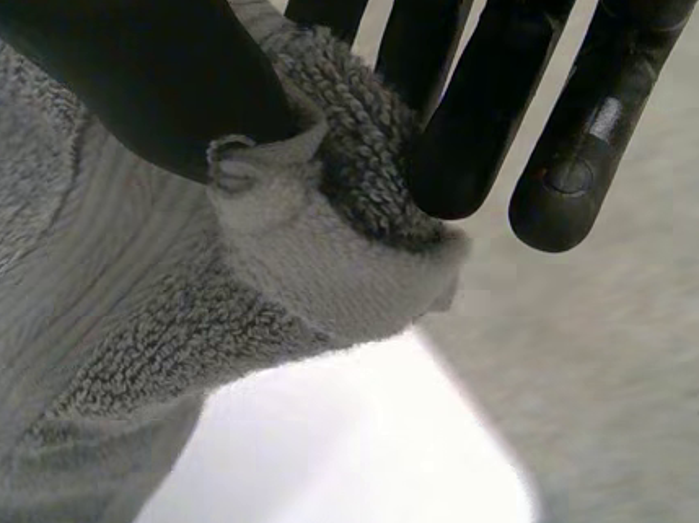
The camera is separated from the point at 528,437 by 0.743 metres.
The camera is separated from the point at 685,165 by 0.603 metres.
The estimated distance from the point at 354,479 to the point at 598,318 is 0.317 metres.
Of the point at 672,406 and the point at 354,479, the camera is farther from the point at 672,406.
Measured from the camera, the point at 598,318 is 0.677 metres away.
